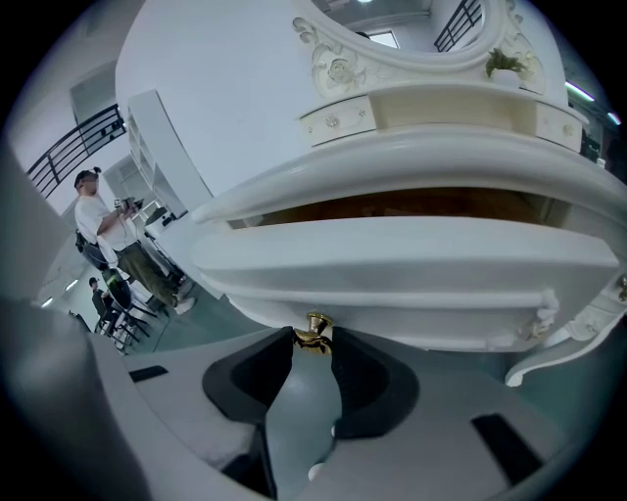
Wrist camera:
3D distance between the spot at (308, 345) and the spot at (274, 141) ... 27.4 inches
the spot at (262, 129) depth from viewpoint ... 19.6 inches
camera depth of the spot at (185, 304) ... 48.7 inches
3D dist the spot at (185, 304) to the spot at (375, 182) ... 74.9 inches
distance the spot at (316, 326) to the spot at (363, 124) ... 14.5 inches
sensor-to-spot at (308, 345) distance ... 3.9 inches
